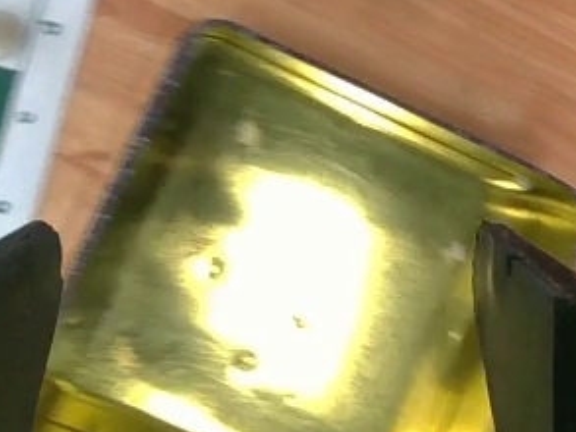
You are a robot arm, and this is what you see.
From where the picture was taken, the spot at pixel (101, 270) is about 13.6 in away.
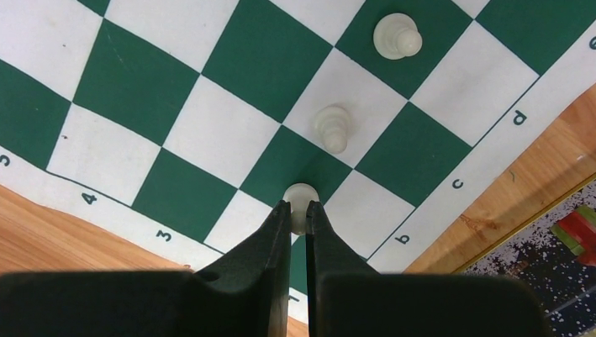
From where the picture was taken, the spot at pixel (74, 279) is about 1.3 in away.
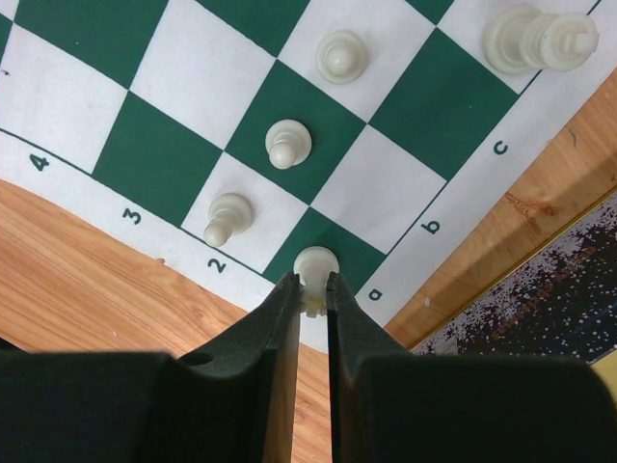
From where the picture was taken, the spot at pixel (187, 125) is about 5.8 in away.
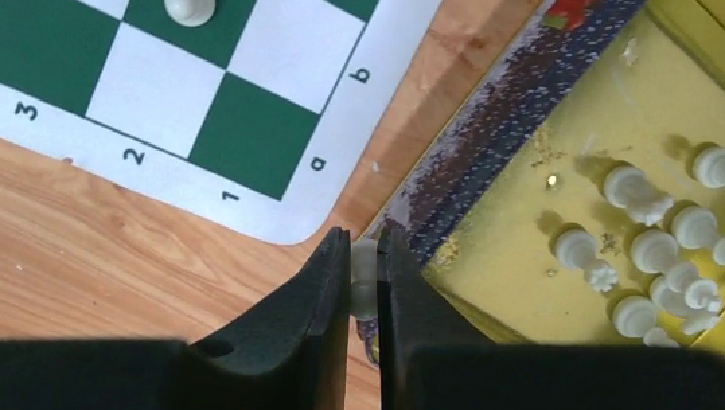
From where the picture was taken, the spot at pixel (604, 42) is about 6.3 in away.
